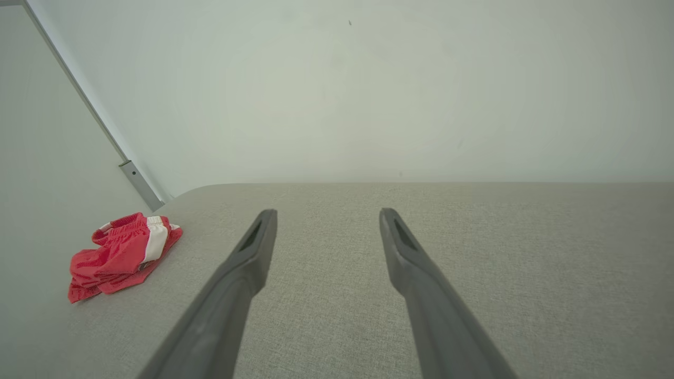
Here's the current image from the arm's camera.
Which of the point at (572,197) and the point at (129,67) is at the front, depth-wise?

the point at (572,197)

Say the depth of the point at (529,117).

about 41.9 centimeters

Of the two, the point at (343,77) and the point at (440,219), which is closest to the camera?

the point at (440,219)

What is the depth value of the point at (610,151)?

about 39.9 centimeters

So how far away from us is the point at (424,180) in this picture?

about 55.5 centimeters

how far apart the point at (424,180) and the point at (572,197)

about 27.5 centimeters

